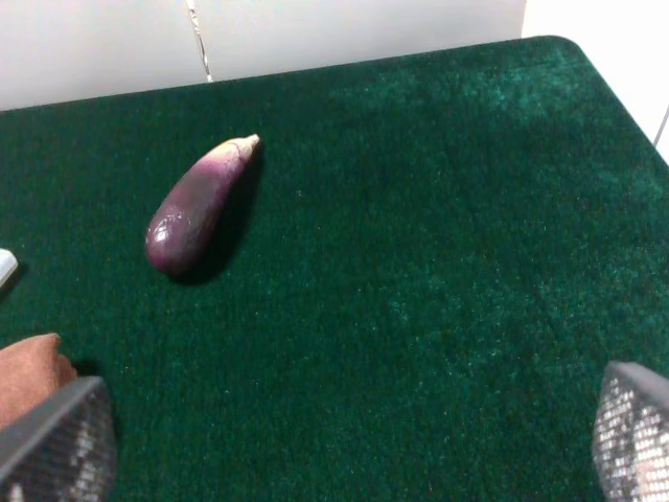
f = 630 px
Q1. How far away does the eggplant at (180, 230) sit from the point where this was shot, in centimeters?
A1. About 47.2cm.

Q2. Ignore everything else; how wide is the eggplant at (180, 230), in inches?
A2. About 1.6in.

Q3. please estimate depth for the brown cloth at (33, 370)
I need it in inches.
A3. About 15.6in.

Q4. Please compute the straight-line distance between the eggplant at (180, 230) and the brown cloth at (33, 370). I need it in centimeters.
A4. About 13.8cm.

